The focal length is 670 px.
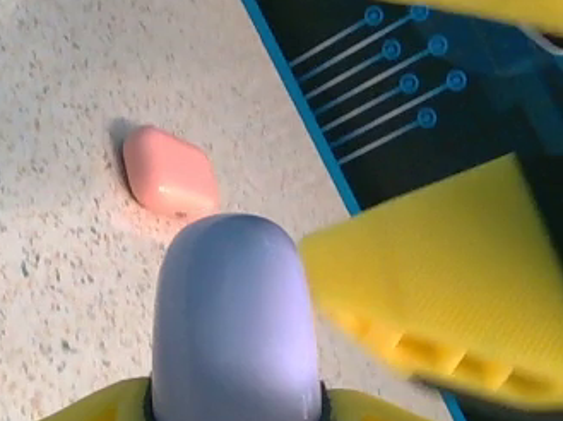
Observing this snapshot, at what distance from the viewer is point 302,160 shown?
1.834ft

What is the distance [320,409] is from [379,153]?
58.8cm

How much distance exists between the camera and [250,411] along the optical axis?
0.07 m

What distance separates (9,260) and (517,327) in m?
0.18

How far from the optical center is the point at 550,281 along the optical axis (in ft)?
0.47

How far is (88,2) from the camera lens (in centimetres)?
36.3

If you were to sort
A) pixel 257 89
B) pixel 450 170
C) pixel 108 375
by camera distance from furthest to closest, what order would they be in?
1. pixel 450 170
2. pixel 257 89
3. pixel 108 375

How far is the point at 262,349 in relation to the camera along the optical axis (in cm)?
7.5

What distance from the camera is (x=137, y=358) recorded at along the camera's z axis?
276 mm

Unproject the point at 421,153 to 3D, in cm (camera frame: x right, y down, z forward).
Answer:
(13.2, -5.5, 64.2)

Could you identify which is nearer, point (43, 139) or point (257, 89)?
point (43, 139)

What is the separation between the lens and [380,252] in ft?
0.47

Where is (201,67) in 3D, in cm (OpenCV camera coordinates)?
(-5.7, -10.0, 46.1)

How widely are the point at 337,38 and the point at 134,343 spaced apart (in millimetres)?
453

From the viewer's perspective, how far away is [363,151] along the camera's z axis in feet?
2.17

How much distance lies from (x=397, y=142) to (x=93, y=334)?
0.45 m

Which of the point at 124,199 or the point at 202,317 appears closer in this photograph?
the point at 202,317

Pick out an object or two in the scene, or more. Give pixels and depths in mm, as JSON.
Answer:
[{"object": "coral case", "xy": [170, 171], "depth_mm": 322}, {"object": "purple case", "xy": [231, 320], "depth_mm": 76}]
